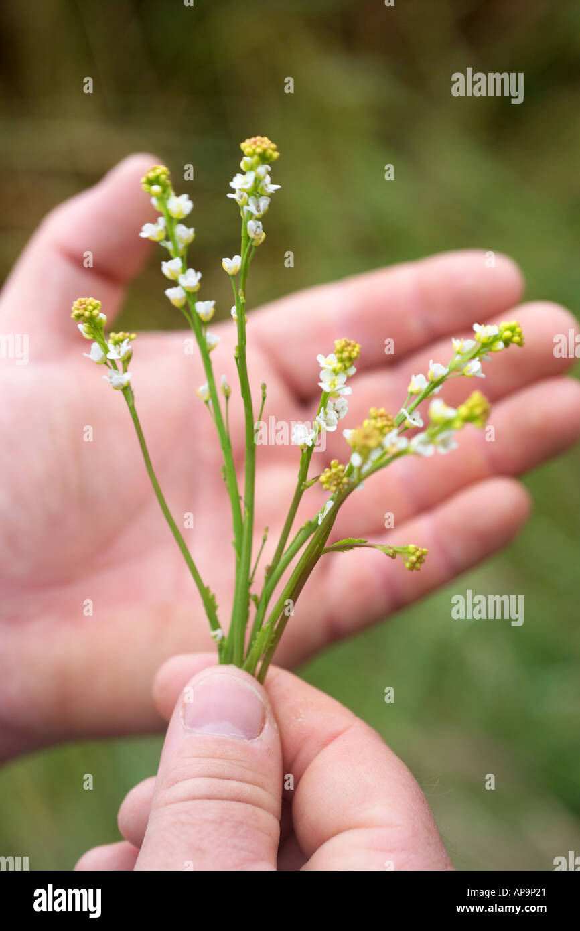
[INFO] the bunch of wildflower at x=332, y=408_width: 8.6 cm.
